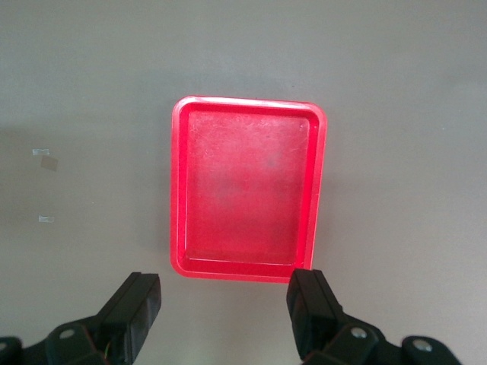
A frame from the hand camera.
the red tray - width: 26.2 centimetres
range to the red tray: 53.8 centimetres
